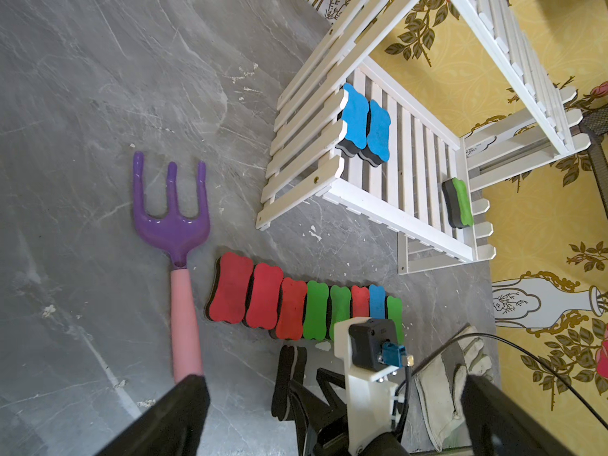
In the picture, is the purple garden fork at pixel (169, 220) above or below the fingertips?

Above.

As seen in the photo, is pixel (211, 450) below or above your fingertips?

Below.

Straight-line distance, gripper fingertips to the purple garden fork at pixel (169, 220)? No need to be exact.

11 inches.

